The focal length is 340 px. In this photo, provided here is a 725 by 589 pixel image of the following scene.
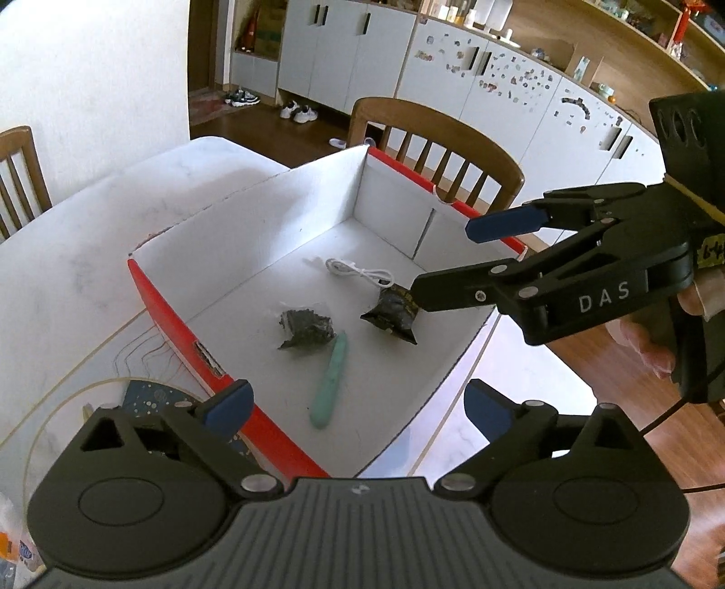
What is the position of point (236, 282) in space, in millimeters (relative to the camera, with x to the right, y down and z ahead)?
(-125, -19, 329)

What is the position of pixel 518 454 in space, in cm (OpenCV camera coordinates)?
(3.7, 3.5, 6.6)

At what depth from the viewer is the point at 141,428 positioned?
7.6 cm

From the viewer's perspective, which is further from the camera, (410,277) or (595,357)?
(595,357)

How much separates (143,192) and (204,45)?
2.793 metres

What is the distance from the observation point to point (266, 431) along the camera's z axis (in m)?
0.164

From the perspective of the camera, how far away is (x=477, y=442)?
28.7 centimetres

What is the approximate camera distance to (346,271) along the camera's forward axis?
37.7 cm

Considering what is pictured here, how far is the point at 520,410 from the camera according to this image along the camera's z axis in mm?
92

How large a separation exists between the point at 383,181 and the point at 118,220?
34.9 cm

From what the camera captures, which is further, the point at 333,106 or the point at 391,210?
the point at 333,106

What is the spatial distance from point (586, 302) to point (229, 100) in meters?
2.919

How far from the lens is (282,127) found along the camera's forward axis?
2152 mm

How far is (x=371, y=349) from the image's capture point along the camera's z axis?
1.063 ft

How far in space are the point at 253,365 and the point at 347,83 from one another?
2.156 meters

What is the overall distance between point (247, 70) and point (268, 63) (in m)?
0.285

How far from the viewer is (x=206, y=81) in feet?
7.691

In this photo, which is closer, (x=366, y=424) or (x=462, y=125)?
(x=366, y=424)

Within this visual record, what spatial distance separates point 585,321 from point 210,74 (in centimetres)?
333.5

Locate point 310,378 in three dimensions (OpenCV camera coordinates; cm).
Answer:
(-4.3, 6.7, 29.3)

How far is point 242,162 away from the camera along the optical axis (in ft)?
1.579

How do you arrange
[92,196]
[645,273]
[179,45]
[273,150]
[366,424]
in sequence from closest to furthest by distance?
1. [645,273]
2. [366,424]
3. [92,196]
4. [179,45]
5. [273,150]

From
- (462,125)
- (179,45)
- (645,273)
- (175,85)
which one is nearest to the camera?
(645,273)
